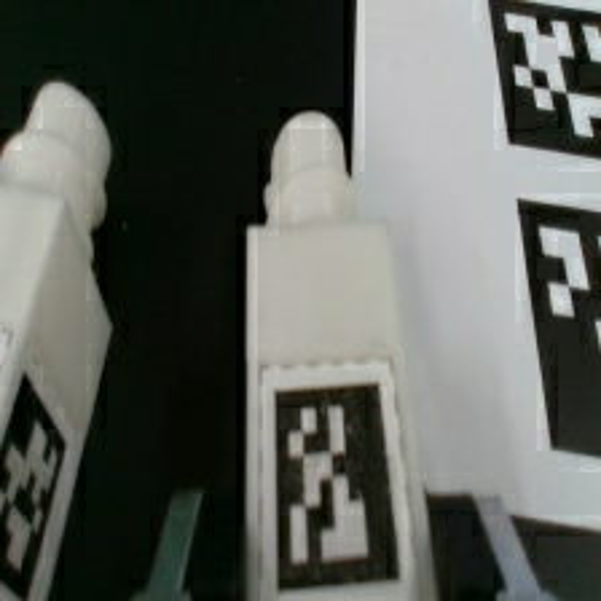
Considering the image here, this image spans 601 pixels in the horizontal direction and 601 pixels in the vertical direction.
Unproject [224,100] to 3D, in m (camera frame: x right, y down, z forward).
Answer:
(-0.028, -0.039, 0.149)

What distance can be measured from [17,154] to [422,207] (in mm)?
112

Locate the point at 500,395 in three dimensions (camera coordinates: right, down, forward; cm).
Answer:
(5.2, 1.5, 11.3)

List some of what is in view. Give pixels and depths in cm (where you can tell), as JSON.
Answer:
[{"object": "loose leg", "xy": [323, 323]}, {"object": "marker board", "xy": [457, 162], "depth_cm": 14.1}]

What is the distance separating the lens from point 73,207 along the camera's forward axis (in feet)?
0.343

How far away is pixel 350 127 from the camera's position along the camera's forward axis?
14.6 centimetres

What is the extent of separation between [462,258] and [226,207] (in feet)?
0.239

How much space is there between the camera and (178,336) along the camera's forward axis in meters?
0.117

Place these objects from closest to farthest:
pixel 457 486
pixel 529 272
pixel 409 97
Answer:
pixel 457 486 → pixel 529 272 → pixel 409 97

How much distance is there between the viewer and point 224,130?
14.4 centimetres

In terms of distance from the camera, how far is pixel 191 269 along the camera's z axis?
12.4 centimetres

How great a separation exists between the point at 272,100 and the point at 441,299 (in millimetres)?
70

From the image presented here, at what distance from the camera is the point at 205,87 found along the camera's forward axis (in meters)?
0.151

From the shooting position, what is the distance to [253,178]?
5.40 inches

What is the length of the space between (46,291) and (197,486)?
1.61 inches

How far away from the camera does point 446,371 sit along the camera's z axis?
11.5 cm

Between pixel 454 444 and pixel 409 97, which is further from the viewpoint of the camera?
pixel 409 97

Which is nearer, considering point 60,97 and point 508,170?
point 60,97
